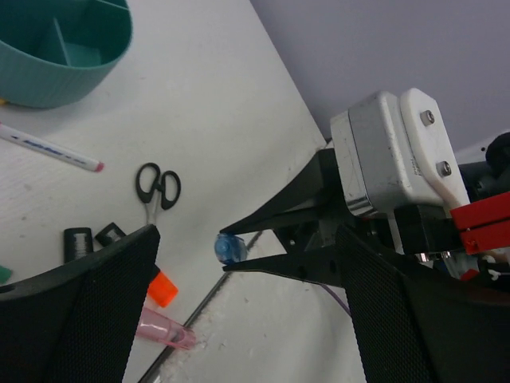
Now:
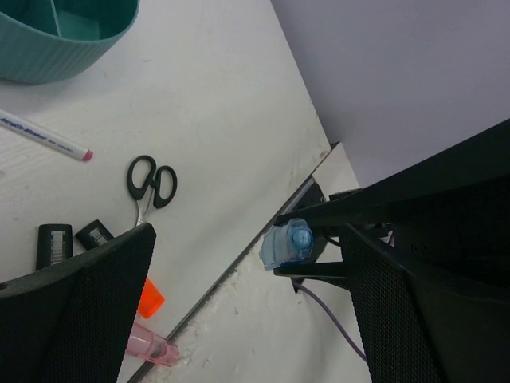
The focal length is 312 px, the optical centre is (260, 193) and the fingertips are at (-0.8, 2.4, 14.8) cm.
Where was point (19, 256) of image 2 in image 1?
[49, 257]
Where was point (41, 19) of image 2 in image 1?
[52, 52]
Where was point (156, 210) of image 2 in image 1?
[164, 211]
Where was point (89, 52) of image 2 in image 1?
[93, 76]
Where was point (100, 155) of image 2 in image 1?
[110, 166]
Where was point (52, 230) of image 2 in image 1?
[74, 233]
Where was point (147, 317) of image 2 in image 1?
[163, 306]
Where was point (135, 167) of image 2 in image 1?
[141, 174]
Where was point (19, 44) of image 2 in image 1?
[35, 75]
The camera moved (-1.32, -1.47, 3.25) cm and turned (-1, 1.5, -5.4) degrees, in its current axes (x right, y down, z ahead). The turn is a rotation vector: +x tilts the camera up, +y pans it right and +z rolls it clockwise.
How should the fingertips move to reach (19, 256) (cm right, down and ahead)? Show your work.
Same point in image 1: (49, 257)
Lens distortion: small
With the camera's turn undone = (49, 257) rotated by (1, -1.5, 5.4) degrees = (33, 232)
Parallax in y = 232 - 256 = -24 px
Pixels from centre = 232 - 193 = 39 px
Depth = (focal length * move down - pixels from centre * move ahead) / parallax = (312 * (-1.47) - 39 * 3.25) / (-24) = (-458.64 - 126.75) / (-24) = -585.39 / (-24) = 24.4 cm
Right of the camera: about -19.1 cm
Down from the camera: about 5.0 cm
From the fingertips = (right, down, depth) - fingertips = (-19.1, 5.0, 24.4) - (-0.8, 2.4, 14.8) = (-18.3, 2.6, 9.6) cm
Between the fingers? no
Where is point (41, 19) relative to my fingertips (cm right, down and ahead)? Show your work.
Same point in image 1: (52, 52)
Lens distortion: small, but the parallax is too slight for a reliable depth
Depth by eye: about 22.0 cm
Right of the camera: about -15.6 cm
Down from the camera: about -12.5 cm
From the fingertips = (right, down, depth) - fingertips = (-15.6, -12.5, 22.0) - (-0.8, 2.4, 14.8) = (-14.8, -14.9, 7.2) cm
Between the fingers? no
